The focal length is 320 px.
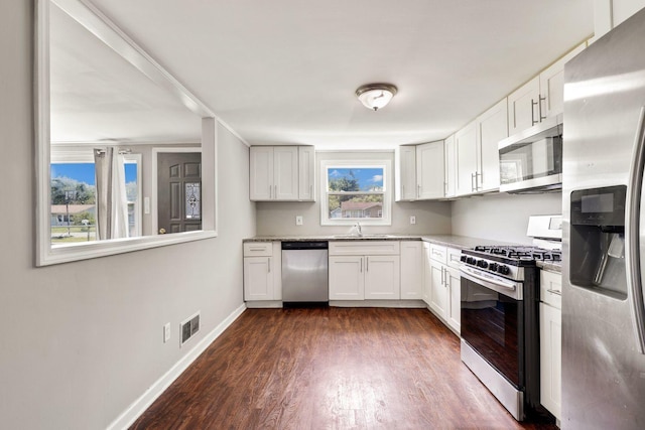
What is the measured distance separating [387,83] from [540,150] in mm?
1105

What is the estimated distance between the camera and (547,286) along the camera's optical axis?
67.6 inches

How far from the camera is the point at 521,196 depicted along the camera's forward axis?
2.91m

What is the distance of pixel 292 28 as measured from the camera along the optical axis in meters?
1.67

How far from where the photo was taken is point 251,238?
413 cm

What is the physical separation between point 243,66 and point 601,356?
229cm

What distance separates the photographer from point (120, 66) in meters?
2.25

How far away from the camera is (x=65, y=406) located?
1378mm

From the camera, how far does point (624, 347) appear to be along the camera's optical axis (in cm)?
97

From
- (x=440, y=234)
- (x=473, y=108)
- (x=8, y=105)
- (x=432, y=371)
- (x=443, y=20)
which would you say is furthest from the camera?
(x=440, y=234)

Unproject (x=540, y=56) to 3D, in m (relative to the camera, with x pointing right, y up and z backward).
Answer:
(1.34, 0.97, -1.96)

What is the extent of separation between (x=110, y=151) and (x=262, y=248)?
251 cm

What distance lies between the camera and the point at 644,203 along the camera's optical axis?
2.85 feet

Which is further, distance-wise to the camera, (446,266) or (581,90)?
(446,266)

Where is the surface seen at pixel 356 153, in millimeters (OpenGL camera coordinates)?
(497, 904, -4684)

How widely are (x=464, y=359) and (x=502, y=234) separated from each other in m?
1.38

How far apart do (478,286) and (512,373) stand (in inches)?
23.0

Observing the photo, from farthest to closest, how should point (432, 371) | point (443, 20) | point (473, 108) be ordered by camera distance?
1. point (473, 108)
2. point (432, 371)
3. point (443, 20)

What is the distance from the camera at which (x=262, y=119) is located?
3174 millimetres

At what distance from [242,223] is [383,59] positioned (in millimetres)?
2653

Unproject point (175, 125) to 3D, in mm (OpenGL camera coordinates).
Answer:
(-1714, 1049, -3723)

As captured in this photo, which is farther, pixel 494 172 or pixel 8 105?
pixel 494 172
